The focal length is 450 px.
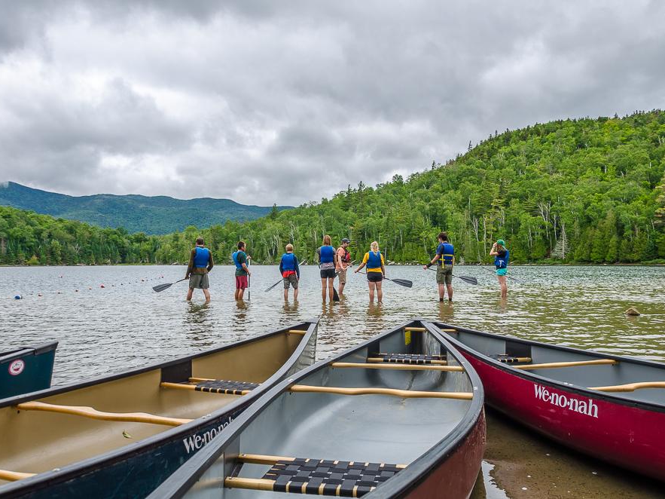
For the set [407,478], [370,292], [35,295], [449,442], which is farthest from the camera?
[35,295]

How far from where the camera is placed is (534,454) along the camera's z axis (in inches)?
165

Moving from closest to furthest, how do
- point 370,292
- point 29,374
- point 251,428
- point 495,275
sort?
1. point 251,428
2. point 29,374
3. point 370,292
4. point 495,275

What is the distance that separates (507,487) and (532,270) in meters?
64.2

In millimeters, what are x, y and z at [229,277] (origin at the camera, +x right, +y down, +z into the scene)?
(-12393, 3436, 53814)

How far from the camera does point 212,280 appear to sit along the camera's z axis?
45.1 m

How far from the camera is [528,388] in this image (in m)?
4.52

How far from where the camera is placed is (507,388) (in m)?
4.87

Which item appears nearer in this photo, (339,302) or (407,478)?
(407,478)

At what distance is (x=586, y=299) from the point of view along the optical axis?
58.1ft

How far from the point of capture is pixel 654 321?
1143cm

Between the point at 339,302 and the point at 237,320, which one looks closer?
the point at 237,320

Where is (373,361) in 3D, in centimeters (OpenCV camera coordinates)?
(56, 154, 611)

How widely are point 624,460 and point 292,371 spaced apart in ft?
10.7

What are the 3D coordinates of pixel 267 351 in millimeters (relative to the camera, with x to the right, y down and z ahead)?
(-982, 1554, 6788)

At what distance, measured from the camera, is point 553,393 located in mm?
4182

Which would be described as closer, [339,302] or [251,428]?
[251,428]

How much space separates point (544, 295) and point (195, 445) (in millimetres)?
20270

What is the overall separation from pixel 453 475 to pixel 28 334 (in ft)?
37.4

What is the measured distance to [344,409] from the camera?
465 centimetres

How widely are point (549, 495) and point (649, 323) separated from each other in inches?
388

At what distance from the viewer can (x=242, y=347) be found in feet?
20.6

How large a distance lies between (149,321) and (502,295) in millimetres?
13133
